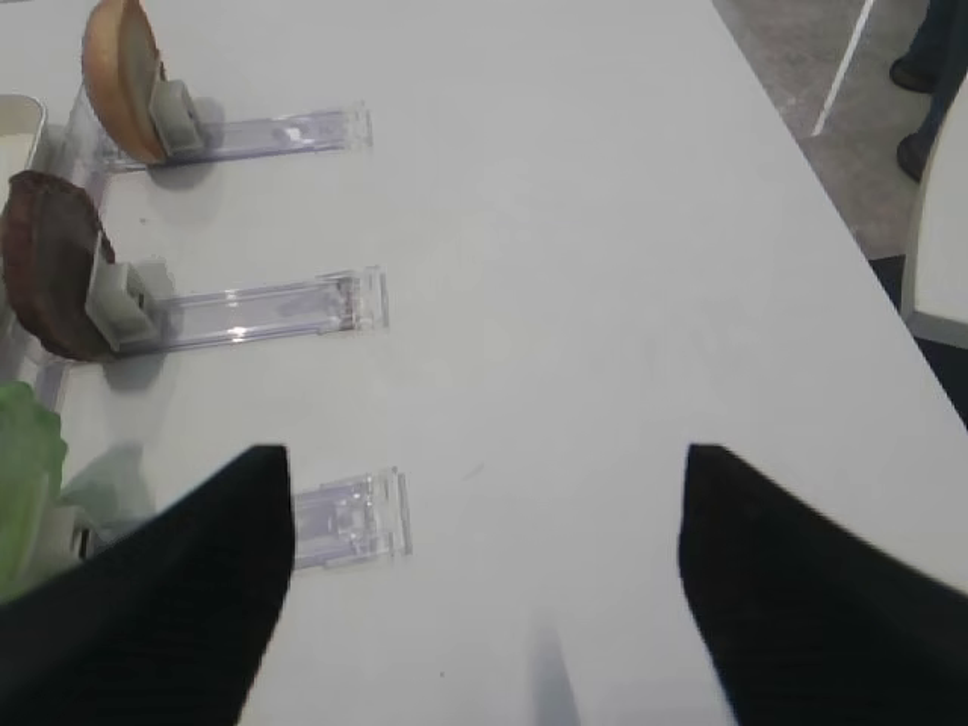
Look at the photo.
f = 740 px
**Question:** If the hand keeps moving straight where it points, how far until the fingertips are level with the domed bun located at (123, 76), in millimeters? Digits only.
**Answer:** 328

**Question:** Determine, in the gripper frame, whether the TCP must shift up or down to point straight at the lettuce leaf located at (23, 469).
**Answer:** down

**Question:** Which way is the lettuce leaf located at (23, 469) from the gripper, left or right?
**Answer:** left

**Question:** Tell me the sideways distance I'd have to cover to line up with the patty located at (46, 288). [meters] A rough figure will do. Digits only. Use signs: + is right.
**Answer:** -0.19

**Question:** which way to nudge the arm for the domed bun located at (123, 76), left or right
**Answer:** left

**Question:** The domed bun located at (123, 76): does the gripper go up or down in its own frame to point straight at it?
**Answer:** up

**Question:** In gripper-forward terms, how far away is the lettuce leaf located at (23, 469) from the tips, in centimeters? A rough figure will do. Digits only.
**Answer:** 15

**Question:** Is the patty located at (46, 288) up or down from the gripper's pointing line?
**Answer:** down

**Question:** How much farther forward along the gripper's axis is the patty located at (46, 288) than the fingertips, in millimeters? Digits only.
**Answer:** 206

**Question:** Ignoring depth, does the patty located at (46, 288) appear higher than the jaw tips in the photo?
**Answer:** yes

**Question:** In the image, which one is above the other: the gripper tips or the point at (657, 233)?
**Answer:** the point at (657, 233)

